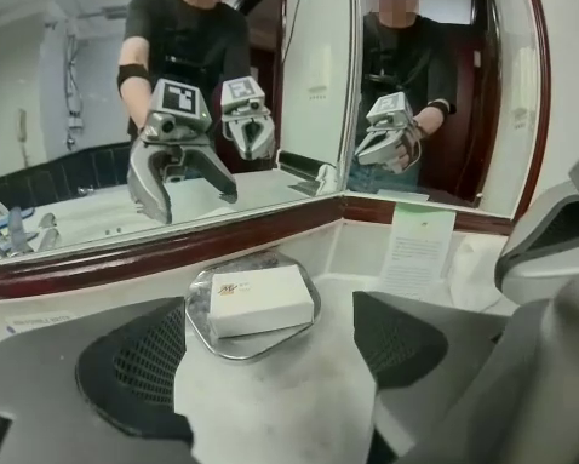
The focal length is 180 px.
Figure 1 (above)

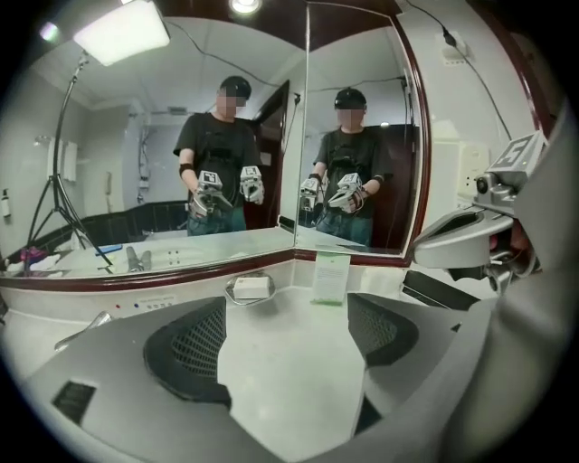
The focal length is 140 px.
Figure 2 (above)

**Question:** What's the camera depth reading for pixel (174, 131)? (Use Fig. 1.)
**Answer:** 19.4 centimeters

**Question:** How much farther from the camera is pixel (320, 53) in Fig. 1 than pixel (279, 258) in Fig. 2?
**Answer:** 7.5 centimeters

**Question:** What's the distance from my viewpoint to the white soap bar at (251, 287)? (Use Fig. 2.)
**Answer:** 25.4 centimeters

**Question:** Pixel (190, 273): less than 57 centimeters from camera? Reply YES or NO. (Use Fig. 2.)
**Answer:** YES

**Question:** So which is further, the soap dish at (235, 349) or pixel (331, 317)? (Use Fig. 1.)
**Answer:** Pixel (331, 317)

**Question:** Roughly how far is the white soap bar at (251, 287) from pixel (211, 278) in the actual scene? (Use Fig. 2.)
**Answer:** 10.1 centimeters

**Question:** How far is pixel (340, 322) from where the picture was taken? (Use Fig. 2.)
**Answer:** 28.8 centimeters

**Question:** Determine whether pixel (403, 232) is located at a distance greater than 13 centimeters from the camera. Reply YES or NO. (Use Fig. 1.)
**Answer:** YES

